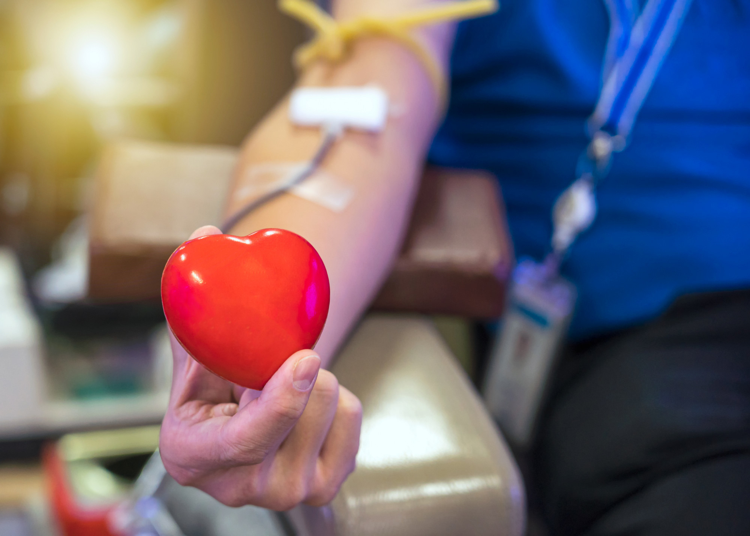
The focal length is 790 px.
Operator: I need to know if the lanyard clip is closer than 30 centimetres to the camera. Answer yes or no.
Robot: no
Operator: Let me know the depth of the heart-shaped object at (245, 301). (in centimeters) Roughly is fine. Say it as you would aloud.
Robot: thirty-one centimetres
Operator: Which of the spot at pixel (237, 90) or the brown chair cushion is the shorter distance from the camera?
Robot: the brown chair cushion
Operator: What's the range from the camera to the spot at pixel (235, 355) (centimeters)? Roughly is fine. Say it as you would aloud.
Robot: thirty-one centimetres
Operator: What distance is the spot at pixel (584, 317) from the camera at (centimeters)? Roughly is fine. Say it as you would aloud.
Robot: fifty-three centimetres
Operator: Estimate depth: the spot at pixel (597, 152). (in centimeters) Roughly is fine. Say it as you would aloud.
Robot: fifty-two centimetres
